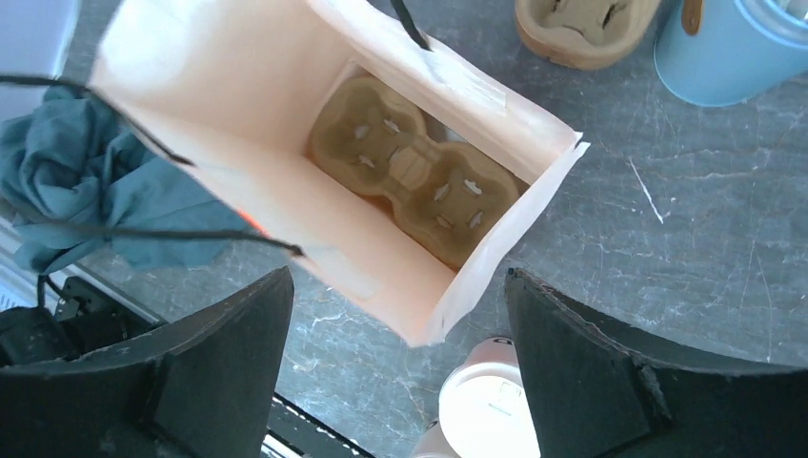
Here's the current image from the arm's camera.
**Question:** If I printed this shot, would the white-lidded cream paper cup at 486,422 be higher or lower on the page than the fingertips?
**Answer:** lower

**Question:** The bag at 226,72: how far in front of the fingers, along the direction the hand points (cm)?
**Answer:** about 19.0 centimetres

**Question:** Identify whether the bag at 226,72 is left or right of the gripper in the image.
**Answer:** left

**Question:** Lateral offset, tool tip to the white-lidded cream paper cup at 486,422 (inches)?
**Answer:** 2.6 inches right

